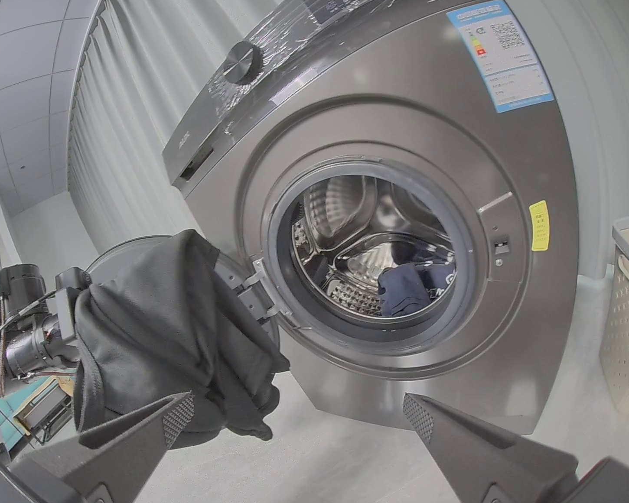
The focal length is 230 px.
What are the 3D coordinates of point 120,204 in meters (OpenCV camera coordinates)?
(-1.733, -0.490, 1.610)

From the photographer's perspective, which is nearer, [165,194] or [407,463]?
[407,463]

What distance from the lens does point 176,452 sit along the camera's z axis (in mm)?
568

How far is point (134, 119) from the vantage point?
1085 mm

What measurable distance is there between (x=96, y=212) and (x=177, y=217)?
6.374 ft

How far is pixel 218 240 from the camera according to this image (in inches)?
17.43

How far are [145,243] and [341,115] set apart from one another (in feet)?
1.208

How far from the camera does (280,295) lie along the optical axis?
1.450 ft

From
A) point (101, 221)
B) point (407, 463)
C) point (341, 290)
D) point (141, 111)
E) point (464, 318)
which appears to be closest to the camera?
point (464, 318)

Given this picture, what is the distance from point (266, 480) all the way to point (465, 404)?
1.818 feet

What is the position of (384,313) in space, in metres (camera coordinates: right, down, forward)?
(0.150, 0.128, 0.459)

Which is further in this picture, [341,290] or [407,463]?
[341,290]

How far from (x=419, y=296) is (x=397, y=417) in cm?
29.6

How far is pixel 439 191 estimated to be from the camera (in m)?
0.232

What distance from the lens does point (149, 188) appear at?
1302 millimetres

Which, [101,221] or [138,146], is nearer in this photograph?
[138,146]

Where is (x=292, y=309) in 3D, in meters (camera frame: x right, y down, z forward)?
(-0.043, 0.116, 0.442)

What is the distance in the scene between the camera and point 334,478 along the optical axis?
382 millimetres

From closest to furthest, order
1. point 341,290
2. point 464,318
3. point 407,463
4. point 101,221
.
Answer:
point 464,318 < point 407,463 < point 341,290 < point 101,221

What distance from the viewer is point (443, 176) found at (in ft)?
0.751

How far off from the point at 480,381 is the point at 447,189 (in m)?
0.314

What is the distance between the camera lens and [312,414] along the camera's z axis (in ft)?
1.989

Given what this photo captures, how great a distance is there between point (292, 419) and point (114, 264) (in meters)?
0.683
